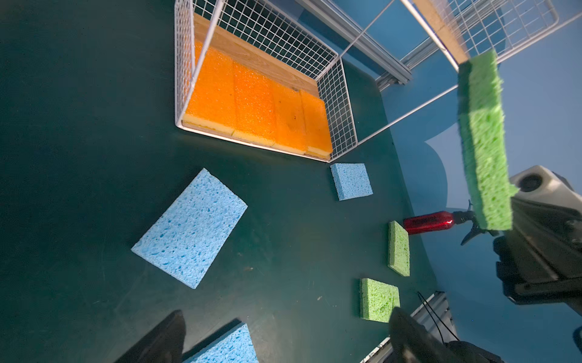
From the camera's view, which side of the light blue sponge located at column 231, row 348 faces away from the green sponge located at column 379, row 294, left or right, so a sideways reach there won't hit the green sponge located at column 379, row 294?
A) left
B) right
A) left
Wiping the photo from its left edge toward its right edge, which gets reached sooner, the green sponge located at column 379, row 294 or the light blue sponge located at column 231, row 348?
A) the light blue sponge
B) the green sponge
A) the light blue sponge
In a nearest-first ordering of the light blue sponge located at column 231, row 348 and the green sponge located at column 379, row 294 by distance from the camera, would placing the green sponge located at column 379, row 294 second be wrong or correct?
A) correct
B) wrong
A) correct
